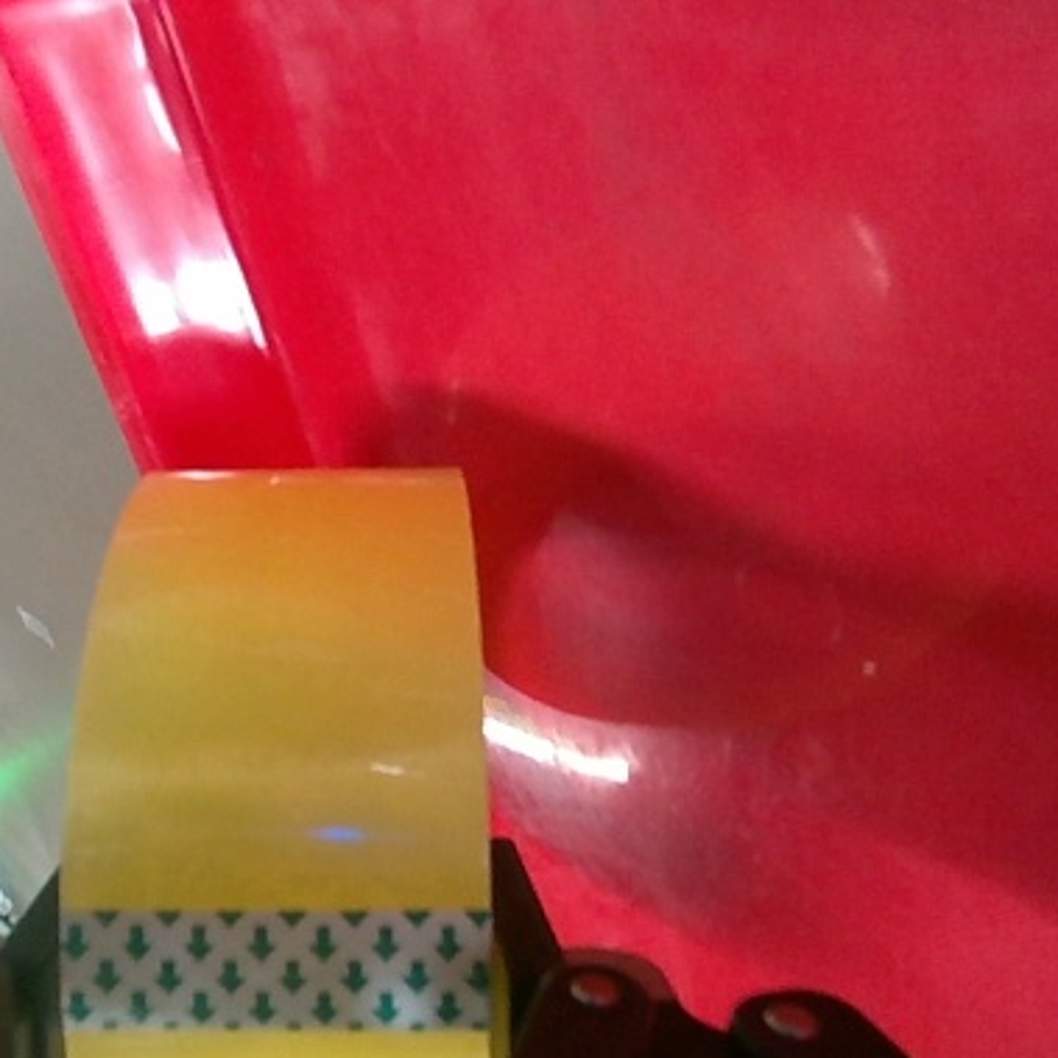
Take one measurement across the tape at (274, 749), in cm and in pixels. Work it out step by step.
Actual span ≈ 4.9 cm
Edges: (68, 816), (487, 816)
Span in the image = 487 − 68 = 419 px
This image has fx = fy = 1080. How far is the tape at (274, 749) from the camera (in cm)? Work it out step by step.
Depth = focal length × actual span ÷ span in the image = 1080 × 4.9 ÷ 419 = 12.6 cm
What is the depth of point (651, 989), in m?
0.12
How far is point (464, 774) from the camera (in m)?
0.12
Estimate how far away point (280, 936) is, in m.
0.12
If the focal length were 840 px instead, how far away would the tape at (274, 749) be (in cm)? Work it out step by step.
Depth = focal length × actual span ÷ span in the image = 840 × 4.9 ÷ 419 = 9.8 cm
